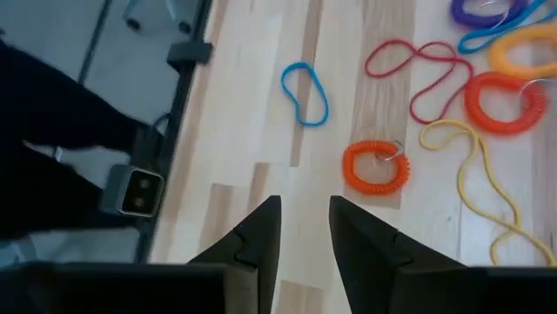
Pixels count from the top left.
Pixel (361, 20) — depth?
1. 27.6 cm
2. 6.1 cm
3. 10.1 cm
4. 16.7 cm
1
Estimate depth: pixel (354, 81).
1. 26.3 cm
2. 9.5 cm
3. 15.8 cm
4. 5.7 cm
1
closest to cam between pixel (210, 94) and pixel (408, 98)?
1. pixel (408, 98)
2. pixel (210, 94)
1
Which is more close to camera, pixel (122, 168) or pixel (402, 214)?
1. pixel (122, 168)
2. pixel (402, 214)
2
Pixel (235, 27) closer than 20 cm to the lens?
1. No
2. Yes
1
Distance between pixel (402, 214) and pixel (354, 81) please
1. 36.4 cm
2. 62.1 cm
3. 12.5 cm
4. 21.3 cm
3
